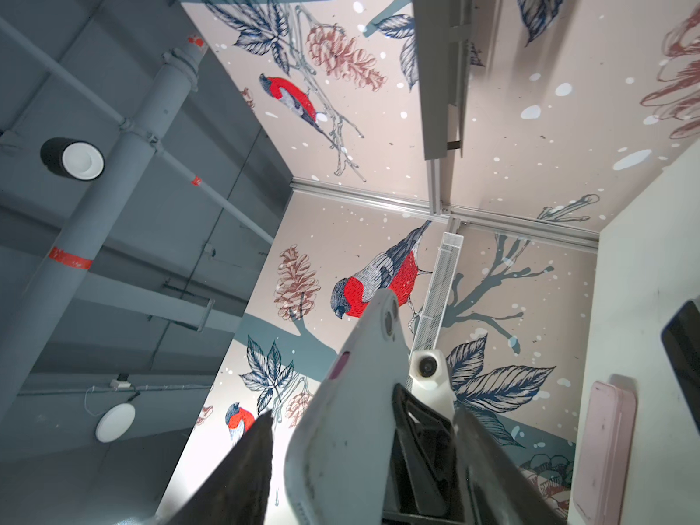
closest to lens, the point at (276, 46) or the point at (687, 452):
The point at (687, 452).
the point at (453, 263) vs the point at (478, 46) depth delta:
0.31 m.
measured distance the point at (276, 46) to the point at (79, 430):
2.53 m.
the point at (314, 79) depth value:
0.65 m.
